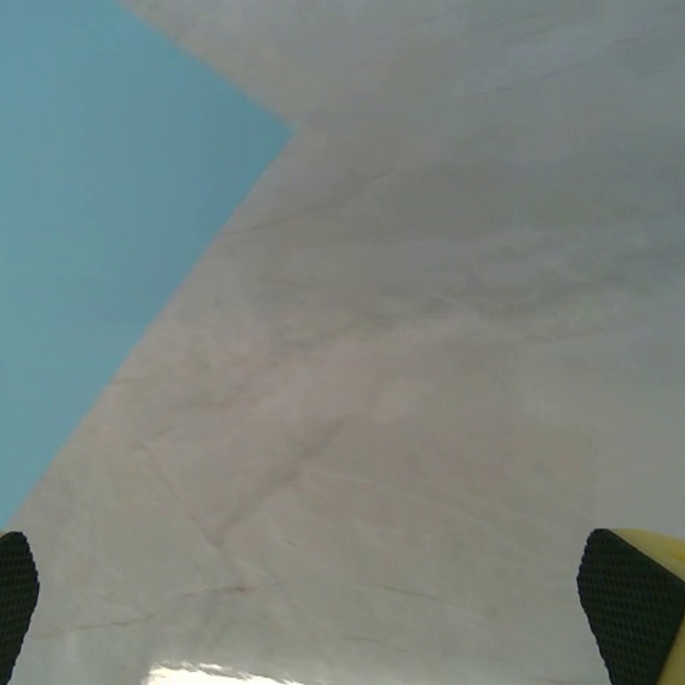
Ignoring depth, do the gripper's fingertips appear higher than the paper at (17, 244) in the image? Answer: No.
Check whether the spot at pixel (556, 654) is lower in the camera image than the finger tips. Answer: Yes.
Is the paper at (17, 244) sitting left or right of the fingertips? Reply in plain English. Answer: Left, I think.
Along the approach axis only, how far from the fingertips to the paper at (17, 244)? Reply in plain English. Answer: 142 millimeters forward.
